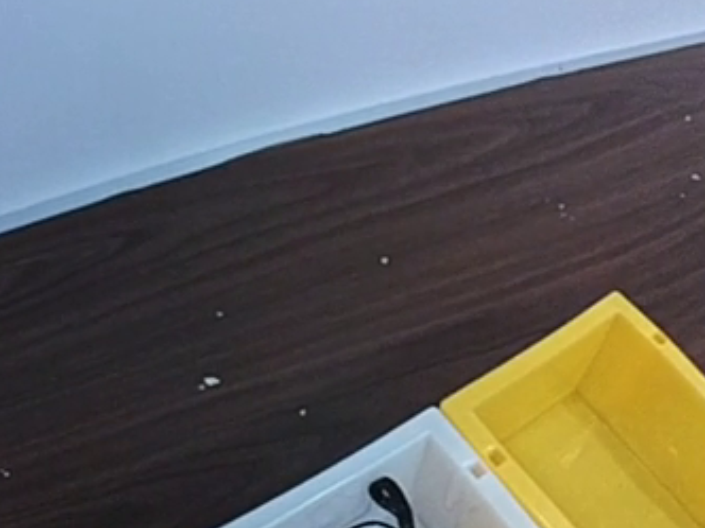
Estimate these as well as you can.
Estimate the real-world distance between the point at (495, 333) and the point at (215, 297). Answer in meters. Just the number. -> 0.173
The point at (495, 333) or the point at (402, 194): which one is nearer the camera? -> point at (495, 333)
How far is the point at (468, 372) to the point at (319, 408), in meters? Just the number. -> 0.089
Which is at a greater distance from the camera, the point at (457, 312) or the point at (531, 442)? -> point at (457, 312)
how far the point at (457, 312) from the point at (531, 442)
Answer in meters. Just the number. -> 0.098
